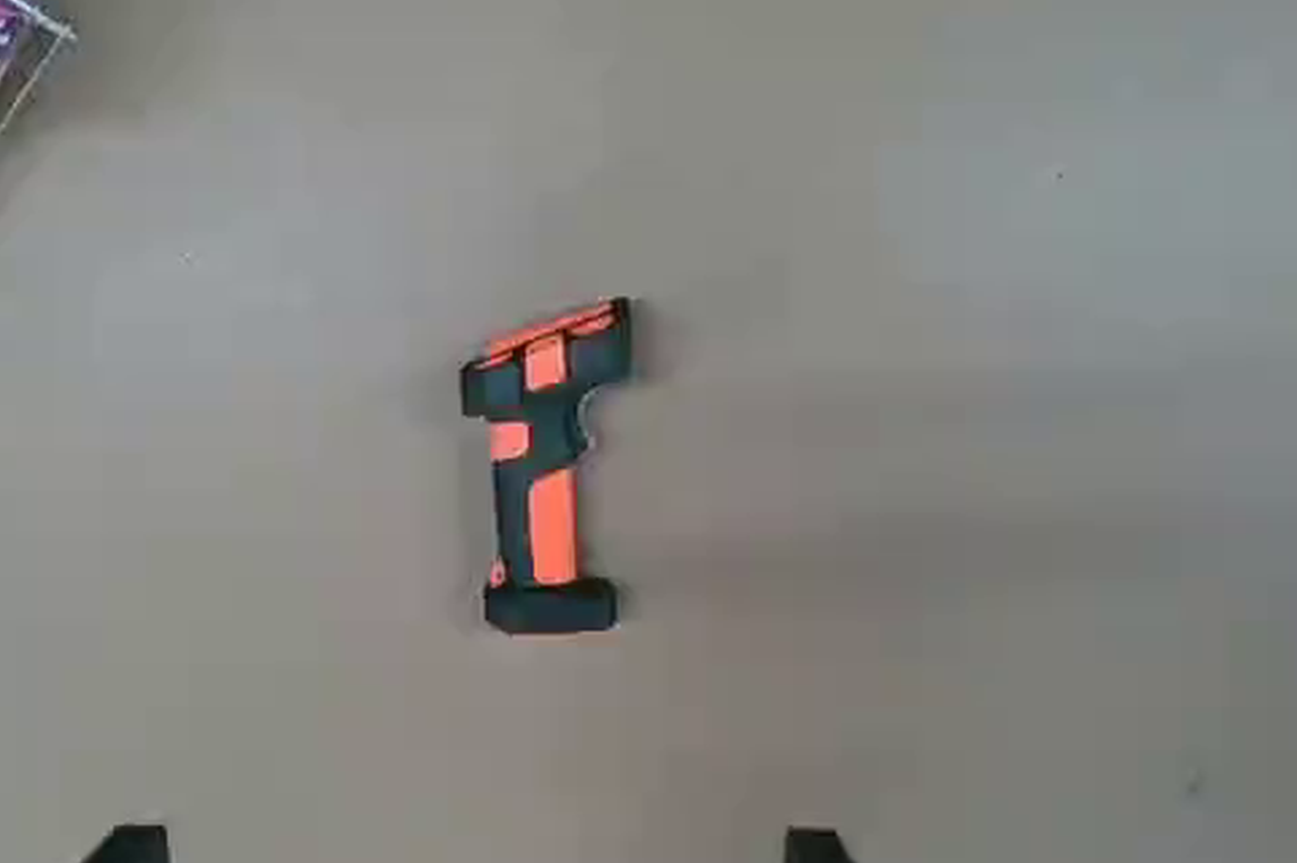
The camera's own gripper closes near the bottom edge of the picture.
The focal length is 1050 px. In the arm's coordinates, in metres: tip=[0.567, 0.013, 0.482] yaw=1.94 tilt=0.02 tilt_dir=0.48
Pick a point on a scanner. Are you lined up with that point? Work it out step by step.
Scanner: at (540, 465)
Spot straight below the gripper: (535, 478)
Offset right in the image ≈ 0.003 m
Offset up in the image ≈ 0.007 m
Image right, in the arm's axes = (cos(yaw), sin(yaw)) = (cos(1.94), sin(1.94)) = (-0.361, 0.933)
Image up, in the arm's axes = (-sin(yaw), cos(yaw)) = (-0.933, -0.361)
Move = offset right × image right + offset up × image up = 0.003 × (-0.361, 0.933) + 0.007 × (-0.933, -0.361) = (-0.008, 0.000) m
Goal = tip + move = (0.567, 0.013) + (-0.008, 0.000) = (0.559, 0.013) m
Distance to move = √((-0.008)² + 0.000²) = 0.008 m
Lined up (within 0.02 m)? 0.008 < 0.02, so yes
